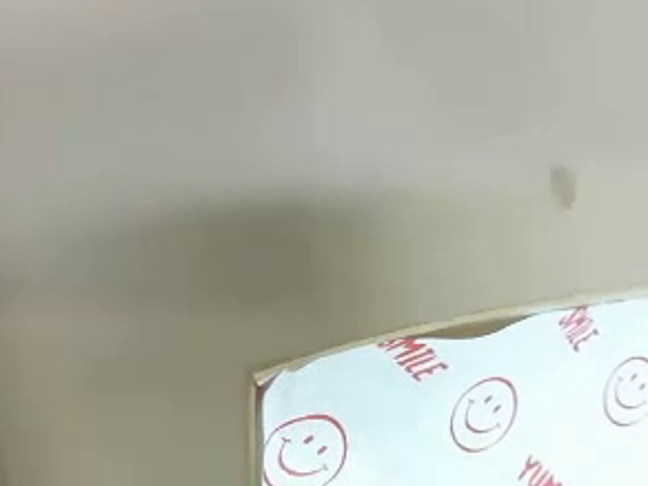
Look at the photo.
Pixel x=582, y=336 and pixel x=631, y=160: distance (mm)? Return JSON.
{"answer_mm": 182}
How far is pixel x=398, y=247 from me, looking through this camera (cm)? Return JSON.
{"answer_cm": 30.8}
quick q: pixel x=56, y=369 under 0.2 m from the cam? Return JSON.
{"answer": false}
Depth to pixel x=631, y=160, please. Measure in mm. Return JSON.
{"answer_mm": 326}
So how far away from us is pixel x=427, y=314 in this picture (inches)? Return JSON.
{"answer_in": 12.3}
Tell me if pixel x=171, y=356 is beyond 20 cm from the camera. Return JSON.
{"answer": true}
